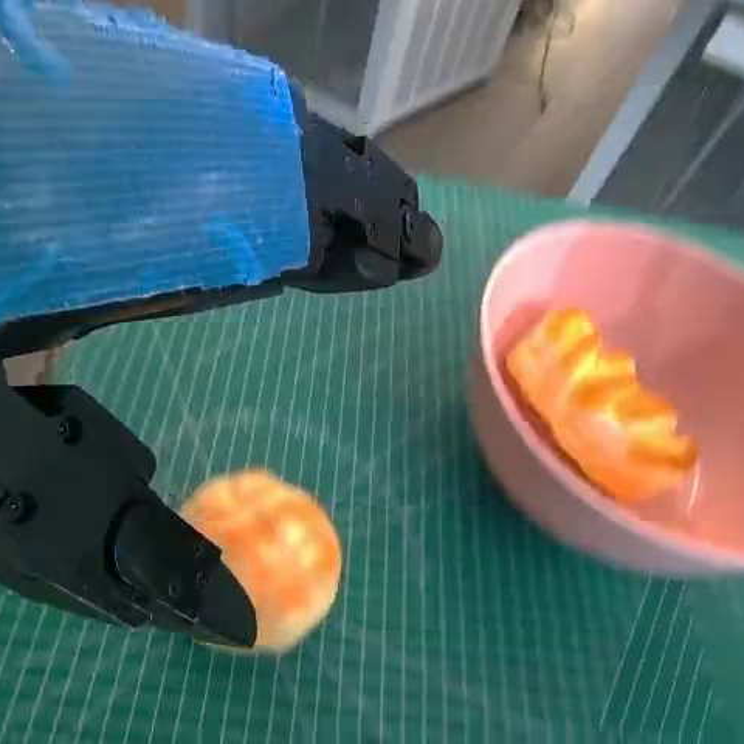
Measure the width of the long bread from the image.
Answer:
Roughly 55 millimeters
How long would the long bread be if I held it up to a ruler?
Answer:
Roughly 104 millimeters
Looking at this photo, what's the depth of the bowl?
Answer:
Roughly 333 millimeters
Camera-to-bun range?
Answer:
Roughly 248 millimeters
